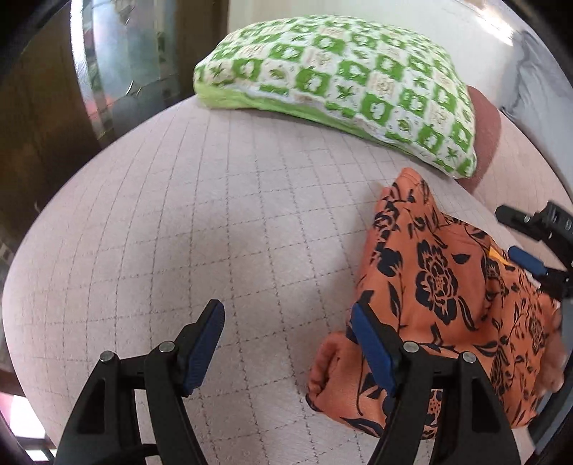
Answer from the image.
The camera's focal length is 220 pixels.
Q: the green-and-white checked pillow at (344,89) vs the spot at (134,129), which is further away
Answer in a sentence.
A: Depth comparison of the green-and-white checked pillow at (344,89) and the spot at (134,129): the farther is the spot at (134,129).
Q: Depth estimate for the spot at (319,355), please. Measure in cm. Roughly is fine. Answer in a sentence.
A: In this image, the depth of the spot at (319,355) is roughly 14 cm.
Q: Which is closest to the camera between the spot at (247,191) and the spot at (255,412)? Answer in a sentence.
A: From the camera's viewpoint, the closer of the spot at (247,191) and the spot at (255,412) is the spot at (255,412).
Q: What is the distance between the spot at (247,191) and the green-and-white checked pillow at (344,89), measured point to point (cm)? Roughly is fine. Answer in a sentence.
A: The real-world distance between the spot at (247,191) and the green-and-white checked pillow at (344,89) is approximately 20 cm.
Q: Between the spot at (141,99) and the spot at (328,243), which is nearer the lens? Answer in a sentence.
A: Of the spot at (328,243) and the spot at (141,99), nearest the camera position is the spot at (328,243).
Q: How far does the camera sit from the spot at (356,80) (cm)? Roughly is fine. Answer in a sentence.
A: The estimated depth of the spot at (356,80) from the camera is 23 cm.
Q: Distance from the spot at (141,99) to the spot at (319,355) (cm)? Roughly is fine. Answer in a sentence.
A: As the crow flies, the spot at (319,355) to the spot at (141,99) is 85 cm.
